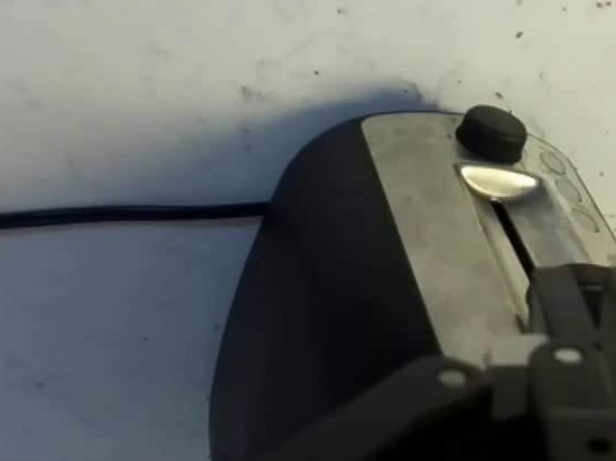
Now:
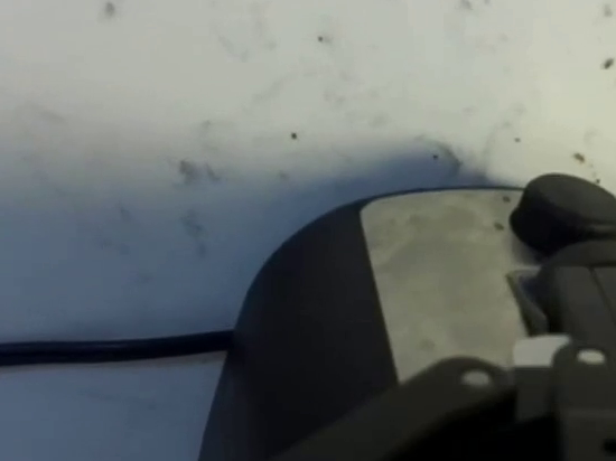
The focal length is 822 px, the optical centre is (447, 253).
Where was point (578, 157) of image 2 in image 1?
[498, 94]
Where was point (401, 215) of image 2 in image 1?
[387, 127]
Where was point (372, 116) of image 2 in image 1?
[367, 62]
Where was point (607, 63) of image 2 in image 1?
[518, 34]
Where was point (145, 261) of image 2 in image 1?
[210, 153]
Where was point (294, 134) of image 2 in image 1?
[316, 72]
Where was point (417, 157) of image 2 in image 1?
[394, 90]
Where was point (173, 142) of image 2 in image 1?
[238, 73]
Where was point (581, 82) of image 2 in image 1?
[502, 46]
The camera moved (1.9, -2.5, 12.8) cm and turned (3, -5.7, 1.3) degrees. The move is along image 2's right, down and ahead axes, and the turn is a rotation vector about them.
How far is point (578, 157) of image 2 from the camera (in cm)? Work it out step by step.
Same point in image 1: (498, 94)
Lens distortion: small
Corrected for the turn = (498, 94) rotated by (-3, 5.7, -1.3) degrees = (577, 135)
Shift in y = 135 − 157 = -22 px
Pixels from centre = 135 − 253 = -118 px
Depth = (focal length × move down − pixels from centre × move ahead) ÷ shift = (822 × (-2.5) − (-118) × 12.8) ÷ (-22) = (-2055 − (-1510.4)) ÷ (-22) = -544.6 ÷ (-22) = 24.8 cm
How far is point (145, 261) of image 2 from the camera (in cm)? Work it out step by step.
Same point in image 1: (210, 153)
Lens distortion: small
Corrected for the turn = (210, 153) rotated by (-3, 5.7, -1.3) degrees = (296, 203)
Shift in x = 296 − 145 = 151 px
Pixels from centre = 296 − 447 = -151 px
Depth = (focal length × move right − pixels from centre × move ahead) ÷ shift = (822 × 1.9 − (-151) × 12.8) ÷ 151 = (1561.8 − (-1932.8)) ÷ 151 = 3494.6 ÷ 151 = 23.1 cm
